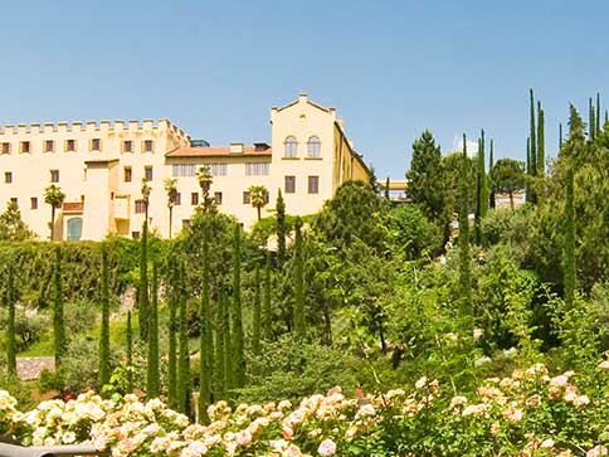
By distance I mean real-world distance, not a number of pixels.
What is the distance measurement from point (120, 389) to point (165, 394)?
1.35 m

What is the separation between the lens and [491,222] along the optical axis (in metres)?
25.8

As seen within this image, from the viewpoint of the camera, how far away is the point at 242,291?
2637 centimetres

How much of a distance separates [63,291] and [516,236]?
61.3 feet

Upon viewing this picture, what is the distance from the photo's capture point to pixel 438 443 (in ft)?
16.6

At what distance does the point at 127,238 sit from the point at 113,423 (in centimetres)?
3442

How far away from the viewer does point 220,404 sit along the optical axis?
259 inches

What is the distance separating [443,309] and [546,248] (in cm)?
1233

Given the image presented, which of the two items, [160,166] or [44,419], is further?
[160,166]

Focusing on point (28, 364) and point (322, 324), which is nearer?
point (322, 324)

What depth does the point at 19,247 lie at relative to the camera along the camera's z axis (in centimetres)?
3729

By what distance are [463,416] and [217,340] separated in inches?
659

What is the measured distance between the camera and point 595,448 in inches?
187

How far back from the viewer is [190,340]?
2874 cm

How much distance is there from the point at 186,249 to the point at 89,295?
6376mm

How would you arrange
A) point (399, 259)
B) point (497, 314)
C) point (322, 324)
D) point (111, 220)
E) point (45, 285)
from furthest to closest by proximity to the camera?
point (111, 220), point (45, 285), point (322, 324), point (497, 314), point (399, 259)

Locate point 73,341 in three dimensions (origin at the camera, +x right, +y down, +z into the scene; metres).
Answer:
(-6.47, 3.24, 28.21)

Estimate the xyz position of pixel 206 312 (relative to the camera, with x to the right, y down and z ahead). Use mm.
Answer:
(-2121, 1895, 21667)

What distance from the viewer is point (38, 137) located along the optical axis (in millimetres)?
48174

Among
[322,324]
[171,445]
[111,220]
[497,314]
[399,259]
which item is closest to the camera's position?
[171,445]

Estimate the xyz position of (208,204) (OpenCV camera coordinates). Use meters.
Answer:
(-3.73, -0.95, 38.61)

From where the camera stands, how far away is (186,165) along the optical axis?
1738 inches

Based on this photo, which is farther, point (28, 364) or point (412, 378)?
point (28, 364)
